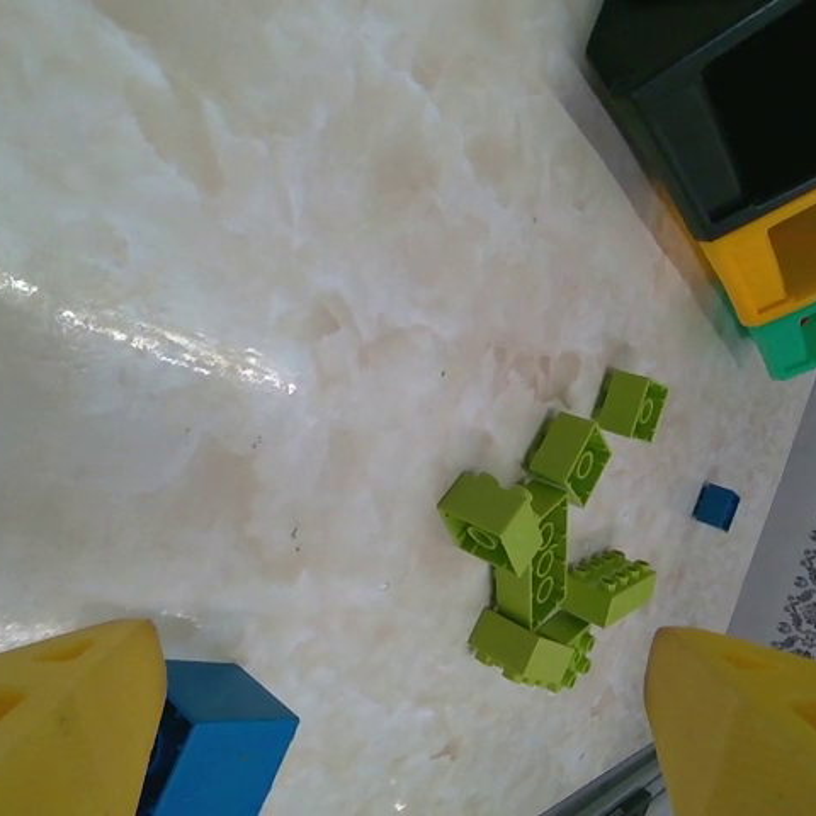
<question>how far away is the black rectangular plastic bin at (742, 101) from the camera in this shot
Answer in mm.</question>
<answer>Looking through the camera, the black rectangular plastic bin at (742, 101) is about 319 millimetres away.</answer>
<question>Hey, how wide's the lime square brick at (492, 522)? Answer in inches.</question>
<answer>The lime square brick at (492, 522) is roughly 1.7 inches across.</answer>
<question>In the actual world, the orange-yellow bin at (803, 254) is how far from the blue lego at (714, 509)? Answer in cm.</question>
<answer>Straight-line distance, the orange-yellow bin at (803, 254) to the blue lego at (714, 509): 21.7 centimetres.</answer>
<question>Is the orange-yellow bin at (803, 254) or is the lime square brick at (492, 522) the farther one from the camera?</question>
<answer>Between the orange-yellow bin at (803, 254) and the lime square brick at (492, 522), the object deeper in the scene is the orange-yellow bin.</answer>
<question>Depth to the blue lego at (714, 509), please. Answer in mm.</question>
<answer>Relative to the camera, the blue lego at (714, 509) sits at a depth of 531 millimetres.</answer>
